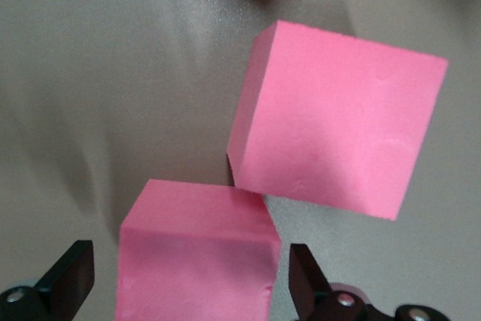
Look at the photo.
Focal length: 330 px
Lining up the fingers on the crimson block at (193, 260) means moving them 0.003m to the right and 0.019m up.
